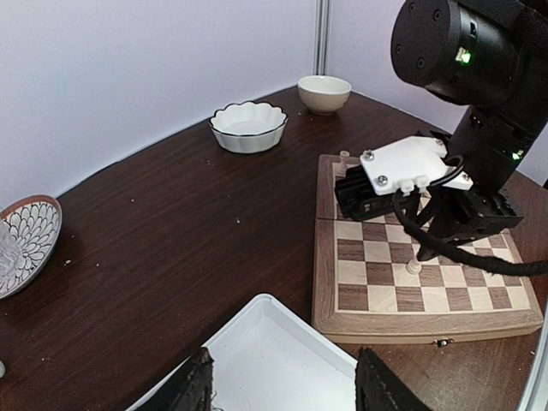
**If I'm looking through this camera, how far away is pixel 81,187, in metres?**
0.431

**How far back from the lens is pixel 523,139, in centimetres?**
14.0

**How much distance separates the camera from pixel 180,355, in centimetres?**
25.0

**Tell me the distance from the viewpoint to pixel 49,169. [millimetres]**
400

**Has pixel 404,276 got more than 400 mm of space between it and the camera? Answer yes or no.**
No.

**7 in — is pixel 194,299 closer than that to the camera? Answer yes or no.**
No.

